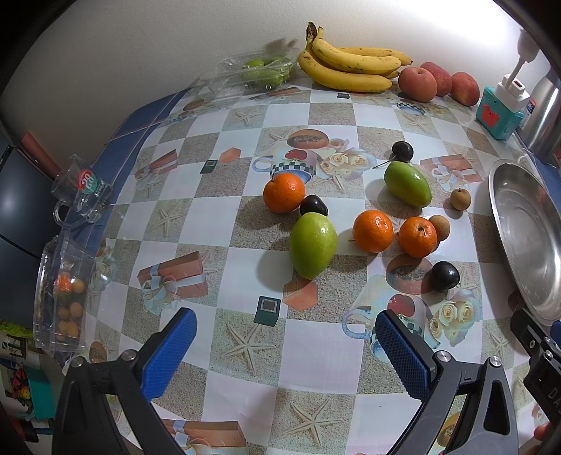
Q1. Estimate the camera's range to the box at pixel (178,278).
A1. 20.8 cm

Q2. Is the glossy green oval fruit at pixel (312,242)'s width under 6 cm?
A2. Yes

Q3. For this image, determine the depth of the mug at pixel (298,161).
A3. 24.0 cm

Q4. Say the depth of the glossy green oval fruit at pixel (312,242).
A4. 16.3 cm

